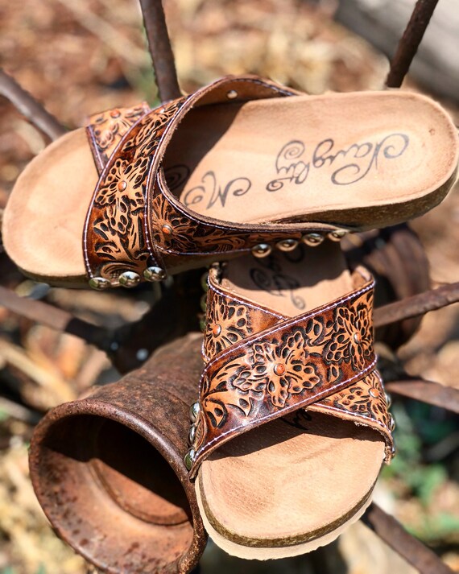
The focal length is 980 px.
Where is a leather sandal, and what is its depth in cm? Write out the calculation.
Location: (287, 403)
Edges: (272, 558), (301, 246)
Size in the image = sqrt((301 - 272)^2 + (558 - 246)^2) = 313 px
Physical size ≈ 16.3 cm
Depth = focal length * physical size / size in the image = 980 * 16.3 / 313 = 51.0 cm
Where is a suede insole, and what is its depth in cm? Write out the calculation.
Location: (281, 452)
Edges: (274, 555), (300, 249)
Size in the image = sqrt((300 - 274)^2 + (555 - 249)^2) = 307 px
Physical size ≈ 16.3 cm
Depth = focal length * physical size / size in the image = 980 * 16.3 / 307 = 52.0 cm
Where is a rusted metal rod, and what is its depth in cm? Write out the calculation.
Location: (427, 392)
Edges: (386, 382), (458, 401)
Size in the image = sqrt((458 - 386)^2 + (401 - 382)^2) = 74 px
Physical size ≈ 4.5 cm
Depth = focal length * physical size / size in the image = 980 * 4.5 / 74 = 59.6 cm
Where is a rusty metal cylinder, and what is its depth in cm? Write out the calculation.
Location: (125, 468)
Edges: (109, 571), (160, 348)
Size in the image = sqrt((160 - 109)^2 + (571 - 348)^2) = 229 px
Physical size ≈ 13.2 cm
Depth = focal length * physical size / size in the image = 980 * 13.2 / 229 = 56.5 cm
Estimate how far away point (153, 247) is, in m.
0.540
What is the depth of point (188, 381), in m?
0.556
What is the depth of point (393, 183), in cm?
57.3
